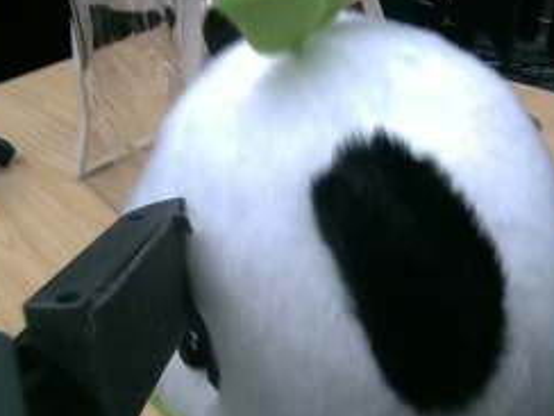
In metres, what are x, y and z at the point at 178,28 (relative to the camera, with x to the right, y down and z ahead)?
(-0.042, -0.077, 0.215)

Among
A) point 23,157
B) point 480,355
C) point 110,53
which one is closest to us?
point 480,355

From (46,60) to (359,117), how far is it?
1.63 metres

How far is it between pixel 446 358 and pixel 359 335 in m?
0.01

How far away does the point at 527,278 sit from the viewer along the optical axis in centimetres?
8.0

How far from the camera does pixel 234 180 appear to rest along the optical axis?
0.09 meters

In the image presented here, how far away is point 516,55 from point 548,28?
21.2 centimetres

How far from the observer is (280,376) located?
97mm

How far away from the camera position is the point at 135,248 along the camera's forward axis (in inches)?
3.00

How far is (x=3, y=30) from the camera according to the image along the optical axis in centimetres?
140.2

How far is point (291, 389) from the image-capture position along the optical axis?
0.10 m

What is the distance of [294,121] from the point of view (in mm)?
90

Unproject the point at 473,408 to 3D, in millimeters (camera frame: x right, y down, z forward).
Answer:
(31, 32, 77)

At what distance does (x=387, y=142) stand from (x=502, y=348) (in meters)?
0.04

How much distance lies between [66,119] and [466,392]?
0.56 m

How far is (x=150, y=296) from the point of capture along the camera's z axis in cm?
7.8

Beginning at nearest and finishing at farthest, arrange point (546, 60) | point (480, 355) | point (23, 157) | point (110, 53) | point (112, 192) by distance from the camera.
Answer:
1. point (480, 355)
2. point (110, 53)
3. point (112, 192)
4. point (23, 157)
5. point (546, 60)

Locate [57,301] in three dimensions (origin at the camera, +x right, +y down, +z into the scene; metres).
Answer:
(-0.027, 0.011, 0.065)

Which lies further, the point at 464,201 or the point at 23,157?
the point at 23,157

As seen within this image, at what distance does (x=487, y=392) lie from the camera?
0.08 meters

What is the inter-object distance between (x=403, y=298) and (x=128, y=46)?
228 millimetres

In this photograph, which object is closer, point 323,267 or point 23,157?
point 323,267

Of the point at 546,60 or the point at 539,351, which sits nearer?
the point at 539,351
